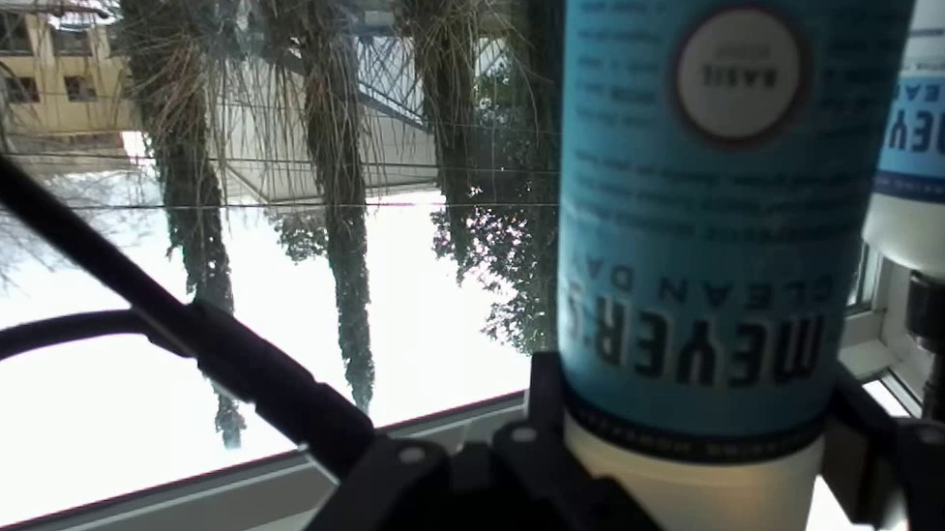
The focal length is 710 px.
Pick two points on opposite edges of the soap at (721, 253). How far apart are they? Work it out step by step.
Actual span ≈ 5.1 cm
Opposite edges: (559, 248), (854, 258)
Span in the image = √((854 − 559)² + (258 − 248)²) = 295 px
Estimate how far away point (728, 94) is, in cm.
10.3
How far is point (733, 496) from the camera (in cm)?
12.9
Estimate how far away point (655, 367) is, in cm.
12.3
